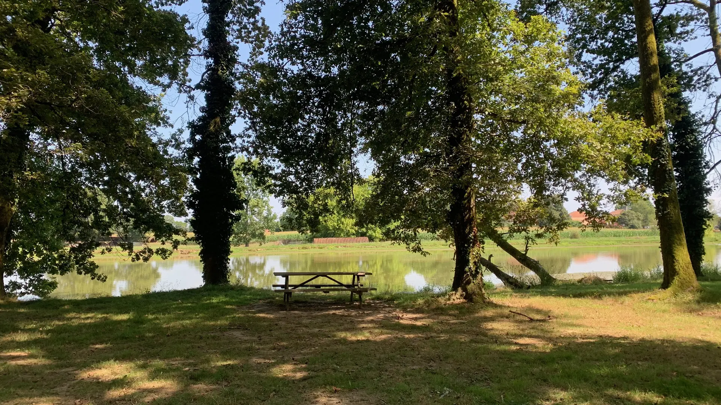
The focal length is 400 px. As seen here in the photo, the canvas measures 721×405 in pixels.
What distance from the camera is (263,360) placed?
489cm

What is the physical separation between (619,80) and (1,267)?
718 inches

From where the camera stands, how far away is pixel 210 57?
13297 mm

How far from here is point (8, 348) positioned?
5441 mm

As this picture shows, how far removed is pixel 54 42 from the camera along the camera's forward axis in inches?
254

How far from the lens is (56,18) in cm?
916

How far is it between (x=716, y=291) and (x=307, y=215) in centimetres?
983

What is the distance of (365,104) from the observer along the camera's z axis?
9367 mm

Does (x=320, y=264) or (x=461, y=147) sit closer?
(x=461, y=147)

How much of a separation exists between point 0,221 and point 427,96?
10346 mm

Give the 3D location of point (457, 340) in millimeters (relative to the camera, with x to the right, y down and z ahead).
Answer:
(1401, 1991, 5773)

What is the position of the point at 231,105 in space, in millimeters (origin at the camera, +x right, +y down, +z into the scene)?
(-4154, -3123, 12922)

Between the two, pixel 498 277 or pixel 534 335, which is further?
pixel 498 277

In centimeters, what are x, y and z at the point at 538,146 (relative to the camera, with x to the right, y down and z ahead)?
(345, -110, 775)

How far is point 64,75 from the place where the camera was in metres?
6.51

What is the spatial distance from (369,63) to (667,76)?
9565 millimetres

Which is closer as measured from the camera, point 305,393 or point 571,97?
point 305,393

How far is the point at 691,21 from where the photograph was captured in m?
12.7

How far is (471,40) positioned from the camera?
7578 millimetres

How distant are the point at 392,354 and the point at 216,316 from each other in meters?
4.34

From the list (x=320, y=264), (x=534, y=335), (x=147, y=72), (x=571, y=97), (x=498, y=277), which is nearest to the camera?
(x=534, y=335)

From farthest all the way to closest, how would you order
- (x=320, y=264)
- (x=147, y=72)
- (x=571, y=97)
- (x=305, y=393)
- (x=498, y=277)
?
1. (x=320, y=264)
2. (x=498, y=277)
3. (x=147, y=72)
4. (x=571, y=97)
5. (x=305, y=393)

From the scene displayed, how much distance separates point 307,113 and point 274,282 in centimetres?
1166
